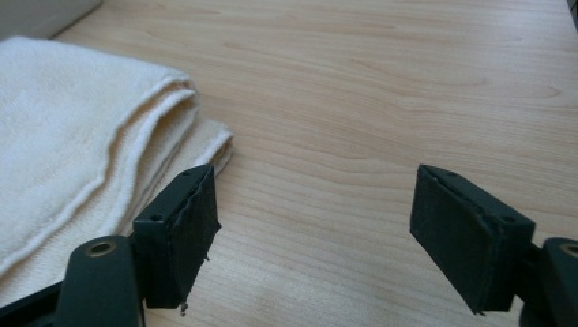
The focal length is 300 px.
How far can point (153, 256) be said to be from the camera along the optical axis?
0.06 meters

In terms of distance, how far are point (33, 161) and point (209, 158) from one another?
0.267ft

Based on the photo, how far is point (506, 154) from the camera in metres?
0.17

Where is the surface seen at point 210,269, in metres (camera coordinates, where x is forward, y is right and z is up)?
(0.141, -0.037, -0.051)

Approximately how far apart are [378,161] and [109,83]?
0.496ft

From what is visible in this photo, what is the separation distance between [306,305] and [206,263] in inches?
2.03

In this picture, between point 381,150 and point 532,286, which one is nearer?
point 532,286

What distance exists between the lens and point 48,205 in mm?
123

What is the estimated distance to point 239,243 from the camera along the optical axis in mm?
148

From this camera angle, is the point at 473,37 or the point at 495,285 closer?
the point at 495,285

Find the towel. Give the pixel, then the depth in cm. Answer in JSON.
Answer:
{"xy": [81, 149], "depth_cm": 14.4}

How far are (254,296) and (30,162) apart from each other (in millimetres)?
123

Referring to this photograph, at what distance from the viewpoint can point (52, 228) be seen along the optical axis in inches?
4.80

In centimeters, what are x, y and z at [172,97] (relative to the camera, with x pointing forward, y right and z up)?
(14.5, -5.7, 3.2)

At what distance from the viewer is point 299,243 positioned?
0.14 m

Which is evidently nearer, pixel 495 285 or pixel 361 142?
pixel 495 285

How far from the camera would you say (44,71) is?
0.540 ft

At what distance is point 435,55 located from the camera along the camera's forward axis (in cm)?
22.8
